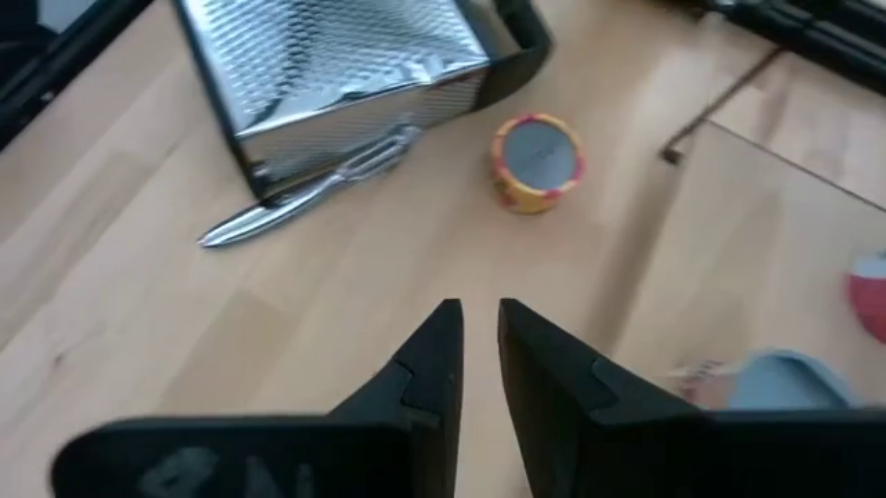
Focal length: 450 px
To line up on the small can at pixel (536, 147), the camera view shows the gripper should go up.
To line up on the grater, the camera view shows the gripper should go up.
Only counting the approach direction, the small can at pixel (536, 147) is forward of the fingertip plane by 0.221 meters.
